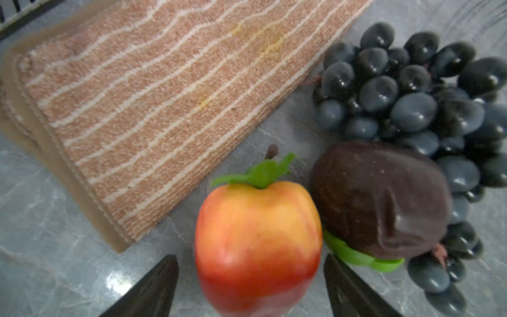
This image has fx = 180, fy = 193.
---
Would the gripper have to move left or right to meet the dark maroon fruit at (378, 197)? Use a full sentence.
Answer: For alignment with the dark maroon fruit at (378, 197), the direction of travel is right.
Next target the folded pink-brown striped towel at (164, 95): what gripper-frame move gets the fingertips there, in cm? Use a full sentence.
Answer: Seen from the gripper's frame, the fingertips reach the folded pink-brown striped towel at (164, 95) by moving 5.0cm left, 7.3cm up and 4.8cm forward.
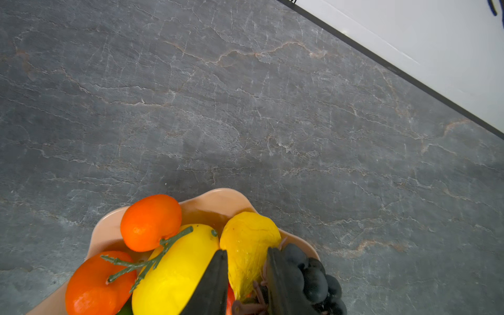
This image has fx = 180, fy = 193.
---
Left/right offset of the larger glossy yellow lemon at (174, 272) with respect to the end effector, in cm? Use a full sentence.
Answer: To be in line with the larger glossy yellow lemon at (174, 272), the fingertips should slide 5.0cm left.
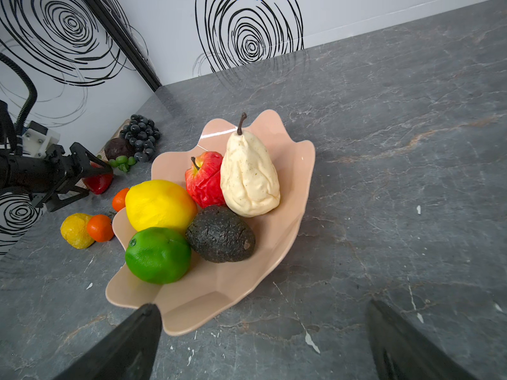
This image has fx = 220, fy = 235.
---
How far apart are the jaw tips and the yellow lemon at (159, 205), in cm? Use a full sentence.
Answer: From the fingertips, the distance to the yellow lemon at (159, 205) comes to 18.6cm.
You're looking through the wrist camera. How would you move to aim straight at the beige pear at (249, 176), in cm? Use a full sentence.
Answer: For the TCP to aim directly at the beige pear at (249, 176), the required in-plane correction is 0.9cm left and 0.9cm up.
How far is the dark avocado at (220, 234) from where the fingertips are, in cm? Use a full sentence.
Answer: Right now, the dark avocado at (220, 234) is 11.9cm from the gripper tips.
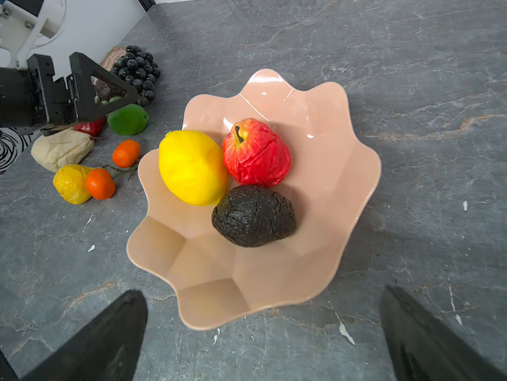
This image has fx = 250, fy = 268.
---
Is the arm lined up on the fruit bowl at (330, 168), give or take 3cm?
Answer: No
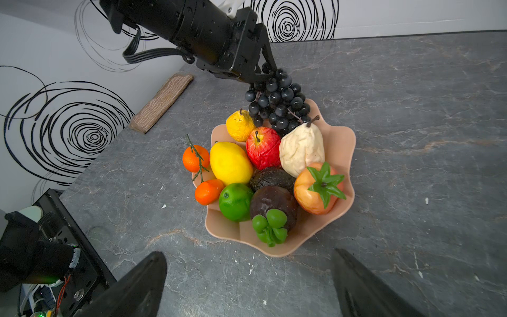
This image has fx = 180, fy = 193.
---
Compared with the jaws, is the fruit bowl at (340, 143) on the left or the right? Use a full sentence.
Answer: To center on the fruit bowl at (340, 143), the arm must translate right.
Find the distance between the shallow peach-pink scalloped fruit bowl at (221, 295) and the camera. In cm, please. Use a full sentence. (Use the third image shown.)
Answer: In camera coordinates, the shallow peach-pink scalloped fruit bowl at (221, 295) has a depth of 19.1cm.
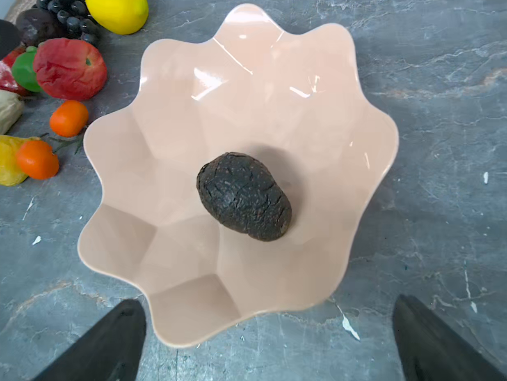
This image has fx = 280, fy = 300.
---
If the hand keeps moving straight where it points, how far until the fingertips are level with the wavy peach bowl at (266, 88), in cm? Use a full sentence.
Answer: The forward distance from the fingertips along the approach axis to the wavy peach bowl at (266, 88) is 21.0cm.
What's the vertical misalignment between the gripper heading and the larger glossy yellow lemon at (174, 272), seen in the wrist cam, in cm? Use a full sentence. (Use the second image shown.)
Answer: The gripper's vertical error to the larger glossy yellow lemon at (174, 272), expressed in its own frame, is 4.1cm down.
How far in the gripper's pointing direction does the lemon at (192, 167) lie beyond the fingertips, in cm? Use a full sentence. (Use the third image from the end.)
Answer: For the fingertips to be even with the lemon at (192, 167), the arm must advance 15.9cm.
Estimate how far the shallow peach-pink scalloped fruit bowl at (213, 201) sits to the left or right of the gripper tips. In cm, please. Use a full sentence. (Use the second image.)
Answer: The horizontal offset in the image from the tool tip to the shallow peach-pink scalloped fruit bowl at (213, 201) is 2.9cm left.
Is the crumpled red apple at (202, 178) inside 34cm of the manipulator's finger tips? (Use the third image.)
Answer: Yes
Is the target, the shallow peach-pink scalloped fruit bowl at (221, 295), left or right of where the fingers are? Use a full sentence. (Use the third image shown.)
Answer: For alignment with the shallow peach-pink scalloped fruit bowl at (221, 295), the direction of travel is left.
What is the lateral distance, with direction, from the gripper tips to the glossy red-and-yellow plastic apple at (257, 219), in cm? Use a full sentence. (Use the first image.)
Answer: With respect to the gripper tips, the lateral displacement of the glossy red-and-yellow plastic apple at (257, 219) is 0.3cm right.
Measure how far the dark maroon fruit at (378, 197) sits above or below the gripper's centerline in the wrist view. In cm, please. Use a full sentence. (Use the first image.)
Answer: In the wrist camera image, the vertical offset of the dark maroon fruit at (378, 197) from the gripper's pointing line is 4.3cm up.
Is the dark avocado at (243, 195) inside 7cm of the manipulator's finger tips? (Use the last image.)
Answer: No
